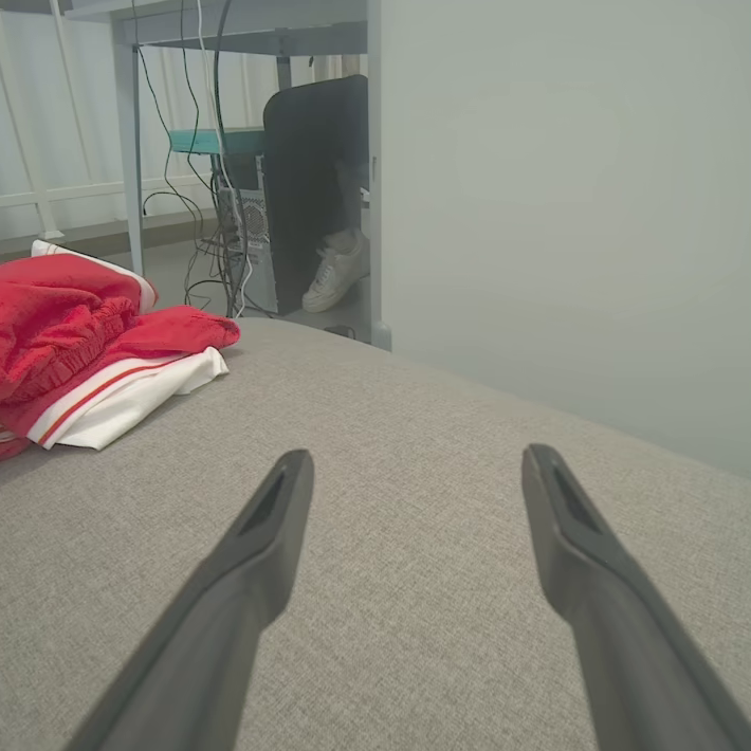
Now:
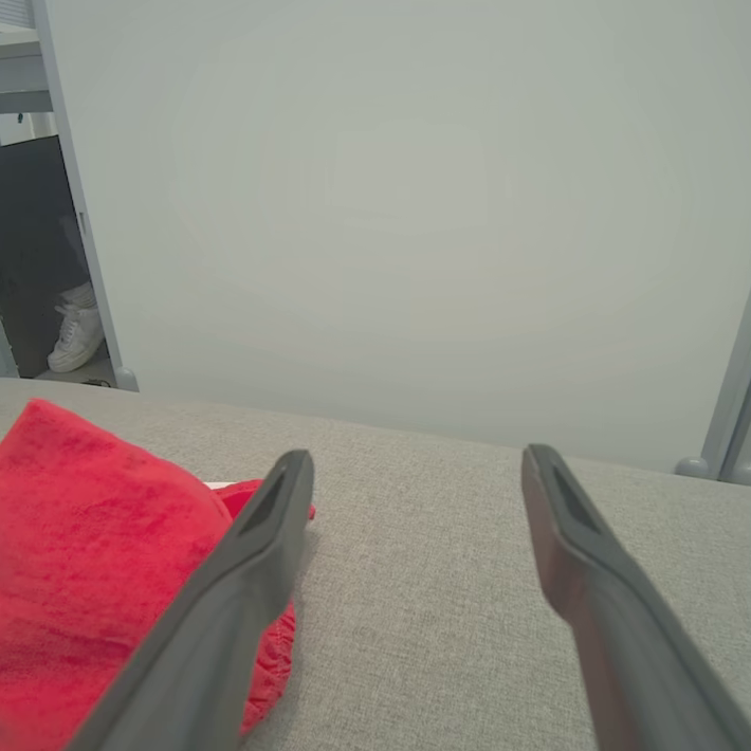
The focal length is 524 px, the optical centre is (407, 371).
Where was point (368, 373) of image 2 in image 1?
[664, 384]
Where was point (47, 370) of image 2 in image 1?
[300, 309]
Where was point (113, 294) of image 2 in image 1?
[385, 247]
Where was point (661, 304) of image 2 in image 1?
out of view
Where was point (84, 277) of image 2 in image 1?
[348, 223]
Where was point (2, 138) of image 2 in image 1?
[293, 80]
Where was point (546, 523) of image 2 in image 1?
on the gripper
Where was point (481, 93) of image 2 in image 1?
out of view
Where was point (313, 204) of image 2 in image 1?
[647, 165]
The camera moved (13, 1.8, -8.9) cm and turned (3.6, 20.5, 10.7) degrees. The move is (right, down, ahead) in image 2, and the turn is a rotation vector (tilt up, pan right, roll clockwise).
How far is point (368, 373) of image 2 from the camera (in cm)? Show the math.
Same point in image 1: (664, 384)
Lens distortion: small
With the camera's turn undone = (664, 384) rotated by (-3.6, -20.5, -10.7) degrees = (461, 387)
Parallax in x = 461 - 368 = 93 px
Pixels from centre = 461 - 407 = 54 px
Depth = (focal length · move right - pixels from centre · move ahead) / parallax = (524 · 13 - 54 · (-8.9)) / 93 = (6812 - (-480.6)) / 93 = 7292.6 / 93 = 78.4 cm
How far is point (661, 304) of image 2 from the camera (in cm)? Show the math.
Same point in image 1: out of view, so can't triangulate
Depth by eye ≈ 63.2 cm
